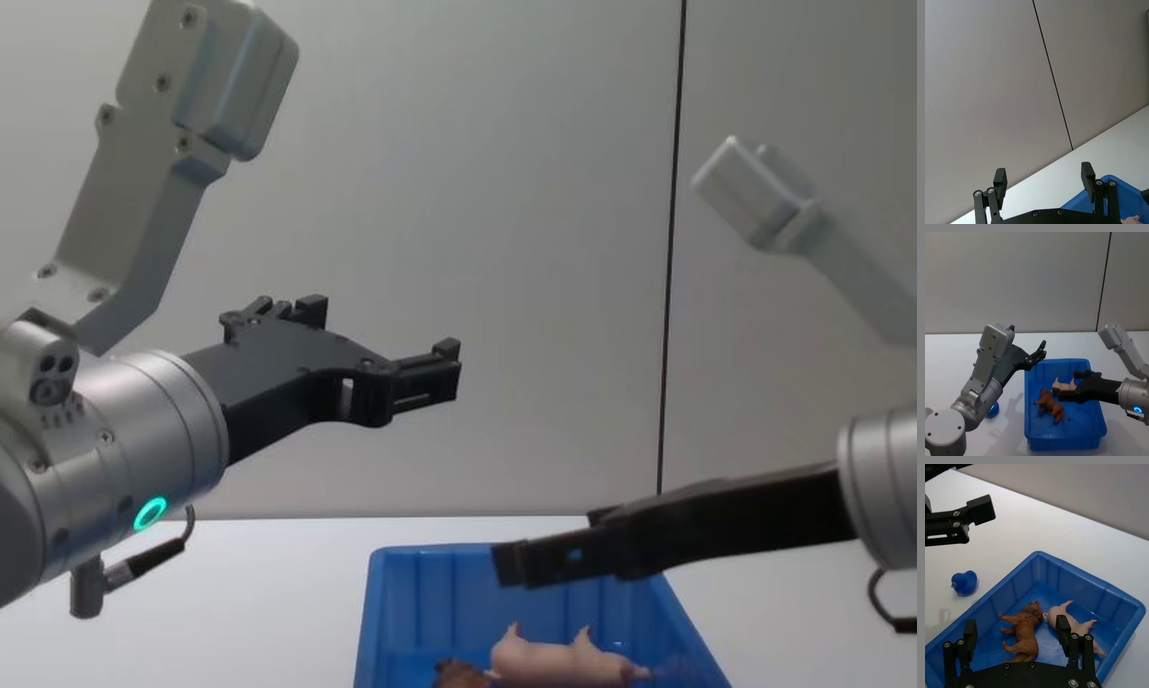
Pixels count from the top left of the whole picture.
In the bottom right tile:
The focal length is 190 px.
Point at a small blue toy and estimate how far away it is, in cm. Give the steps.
Position in the image: (964, 583)
Edges: (951, 586), (977, 581)
Size in the image = √((977 − 951)² + (586 − 581)²) = 26 px
True size ≈ 4.8 cm
Depth = focal length × true size ÷ size in the image = 190 × 4.8 ÷ 26 = 35.1 cm
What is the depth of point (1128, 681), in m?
0.247
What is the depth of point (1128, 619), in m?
0.251
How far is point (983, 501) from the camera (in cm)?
13.9
